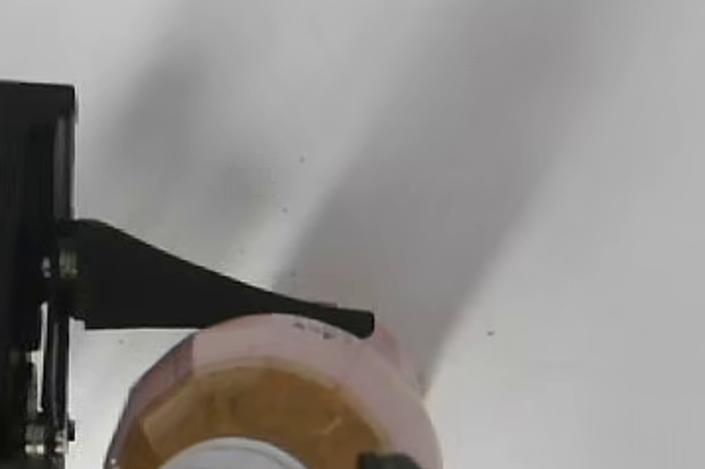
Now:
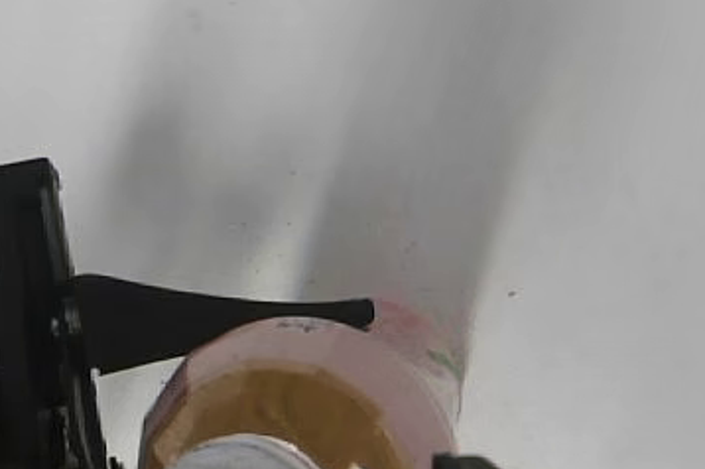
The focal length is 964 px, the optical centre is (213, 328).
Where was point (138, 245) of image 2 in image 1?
[126, 197]
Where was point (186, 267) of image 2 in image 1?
[170, 230]
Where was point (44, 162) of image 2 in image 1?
[69, 91]
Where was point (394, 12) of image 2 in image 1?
[442, 23]
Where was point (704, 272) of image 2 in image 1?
[679, 355]
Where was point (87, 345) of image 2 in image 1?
[78, 295]
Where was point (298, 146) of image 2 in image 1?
[313, 135]
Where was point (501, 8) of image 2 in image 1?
[548, 46]
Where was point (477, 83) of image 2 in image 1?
[507, 116]
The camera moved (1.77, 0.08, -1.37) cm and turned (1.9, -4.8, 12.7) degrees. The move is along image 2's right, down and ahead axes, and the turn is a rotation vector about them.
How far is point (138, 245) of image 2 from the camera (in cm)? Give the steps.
Match in image 1: (126, 197)
Lens distortion: small
Corrected for the turn = (126, 197) rotated by (-1.9, 4.8, -12.7) degrees = (184, 243)
Disparity in x = 184 - 138 = 46 px
Pixels from centre = 184 - 213 = -29 px
Depth = (focal length · move right - pixels from centre · move ahead) / disparity = (964 · 1.77 - (-29) · (-1.37)) / 46 = (1706.28 - 39.73) / 46 = 1666.55 / 46 = 36.2 cm
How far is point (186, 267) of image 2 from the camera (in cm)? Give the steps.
Match in image 1: (170, 230)
Lens distortion: small
Corrected for the turn = (170, 230) rotated by (-1.9, 4.8, -12.7) degrees = (233, 265)
Disparity in x = 233 - 186 = 47 px
Pixels from centre = 233 - 213 = 20 px
Depth = (focal length · move right - pixels from centre · move ahead) / disparity = (964 · 1.77 - 20 · (-1.37)) / 47 = (1706.28 - (-27.4)) / 47 = 1733.68 / 47 = 36.9 cm
